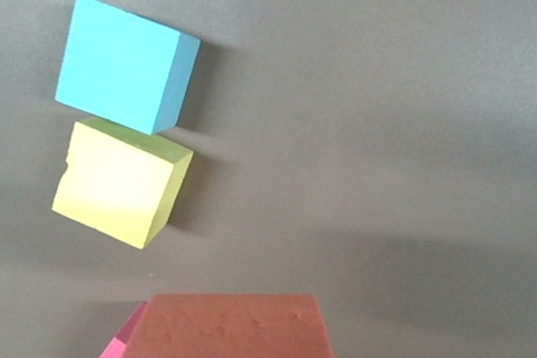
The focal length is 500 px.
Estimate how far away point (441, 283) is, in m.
0.37
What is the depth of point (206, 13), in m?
0.32
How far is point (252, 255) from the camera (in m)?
0.38
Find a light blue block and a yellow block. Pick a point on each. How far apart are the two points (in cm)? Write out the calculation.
Light blue block: pixel (128, 65), depth ≈ 27.7 cm
Yellow block: pixel (119, 185), depth ≈ 30.3 cm
Difference in the image plane ≈ 6.5 cm
Depth difference = 30.3 - 27.7 = 2.6 cm
Total distance = √(difference in the image plane² + depth difference²) = √(6.5² + 2.6²) = 7.0 cm
